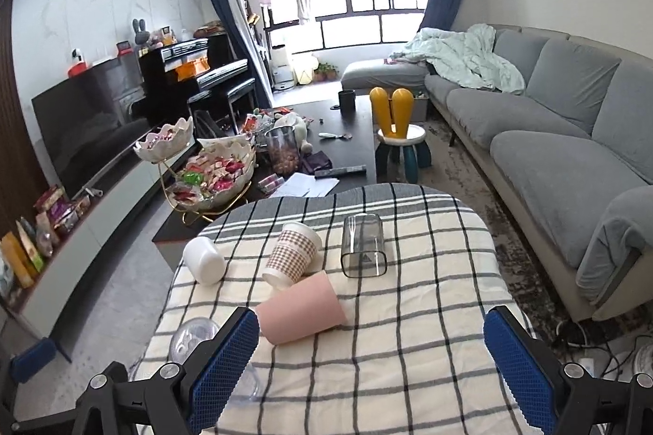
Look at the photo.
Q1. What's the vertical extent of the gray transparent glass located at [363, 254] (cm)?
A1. 5.6

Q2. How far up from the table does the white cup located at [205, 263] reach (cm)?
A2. 6.5

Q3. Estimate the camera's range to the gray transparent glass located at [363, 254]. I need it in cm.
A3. 47.0

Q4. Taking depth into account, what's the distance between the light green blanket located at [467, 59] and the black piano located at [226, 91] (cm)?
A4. 211.7

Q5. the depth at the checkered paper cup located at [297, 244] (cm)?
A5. 42.3

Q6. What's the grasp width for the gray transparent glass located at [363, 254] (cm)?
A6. 6.1

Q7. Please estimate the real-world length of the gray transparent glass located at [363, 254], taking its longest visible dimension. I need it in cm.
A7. 9.9

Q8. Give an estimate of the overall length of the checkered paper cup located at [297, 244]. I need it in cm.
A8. 10.4

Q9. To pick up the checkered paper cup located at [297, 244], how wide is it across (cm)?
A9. 5.6

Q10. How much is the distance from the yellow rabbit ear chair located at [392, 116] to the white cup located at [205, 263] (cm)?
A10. 120.1

